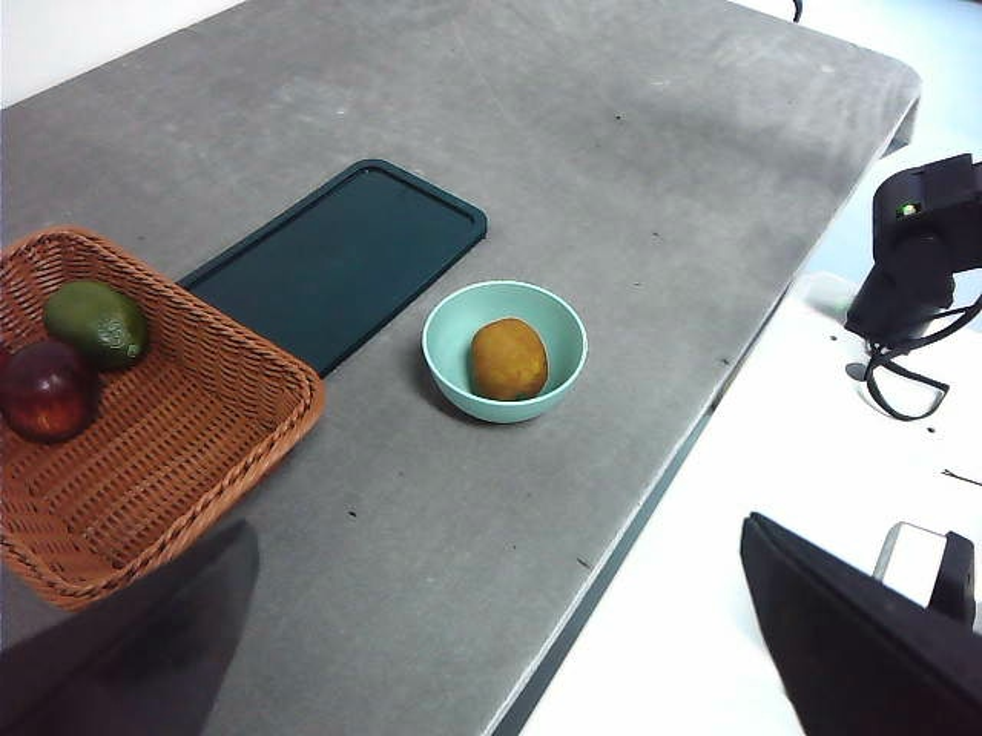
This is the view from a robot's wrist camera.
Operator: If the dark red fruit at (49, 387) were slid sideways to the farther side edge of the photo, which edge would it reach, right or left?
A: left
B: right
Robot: B
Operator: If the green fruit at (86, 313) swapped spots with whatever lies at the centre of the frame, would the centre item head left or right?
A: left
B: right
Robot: A
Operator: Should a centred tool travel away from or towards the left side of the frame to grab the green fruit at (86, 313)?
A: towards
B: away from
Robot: A
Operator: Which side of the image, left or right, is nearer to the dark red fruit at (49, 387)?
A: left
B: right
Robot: A
